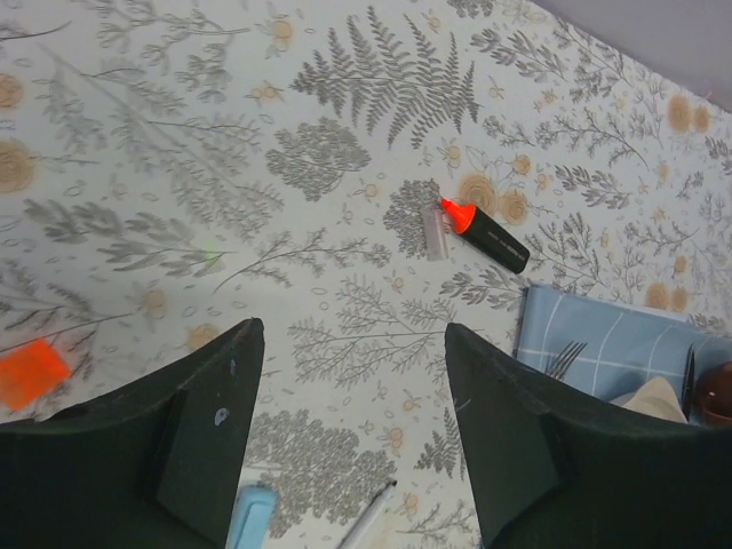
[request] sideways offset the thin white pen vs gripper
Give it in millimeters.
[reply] right: 9 mm
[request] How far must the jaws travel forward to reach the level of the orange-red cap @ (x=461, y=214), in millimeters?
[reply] 178 mm
